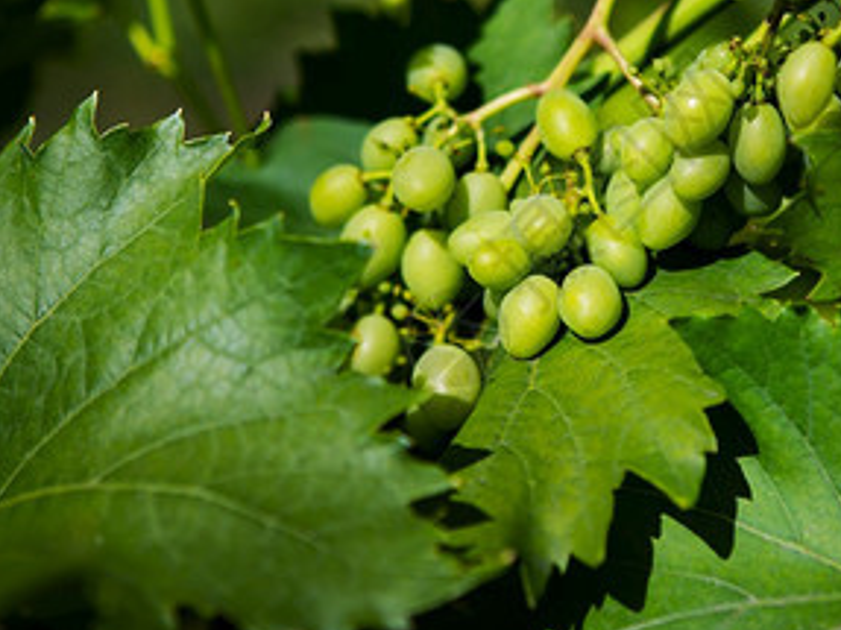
Query: Looking at this photo, is the large green leaf at pixel x=596, y=423 or the leaf stem at pixel x=215, y=54 farther from where the picture was taken?
Result: The leaf stem, by depth.
Query: Looking at this photo, is the spot at x=520, y=39 or the spot at x=317, y=493 farther from where the picture was taken?
Result: The spot at x=520, y=39, by depth.
Query: Report the depth value at the spot at x=587, y=496. (in centimetres)
Result: Its depth is about 28.0 cm.
Query: what depth is the green grape at pixel x=443, y=391 at
(in centimetres)
Result: 29.9 cm or so.
Query: What depth would a depth sensor at the camera report for the spot at x=361, y=487 (centimetres)?
Result: Looks like 26.8 cm.
